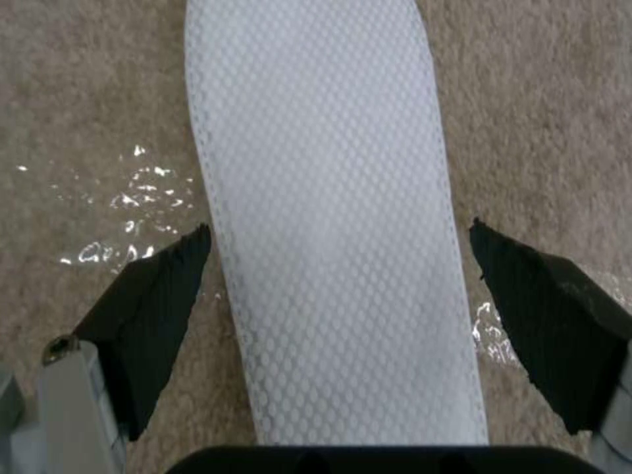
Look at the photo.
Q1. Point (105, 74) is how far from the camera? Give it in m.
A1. 0.140 m from the camera.

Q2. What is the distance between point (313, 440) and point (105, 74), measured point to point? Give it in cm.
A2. Around 14.5 cm, point to point.

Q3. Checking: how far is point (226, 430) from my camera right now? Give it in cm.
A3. It's roughly 12.5 cm from the lens.

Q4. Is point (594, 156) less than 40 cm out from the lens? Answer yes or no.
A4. Yes

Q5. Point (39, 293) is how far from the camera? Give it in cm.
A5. Estimated at 12.3 cm.

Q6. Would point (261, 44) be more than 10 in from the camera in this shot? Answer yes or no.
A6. No

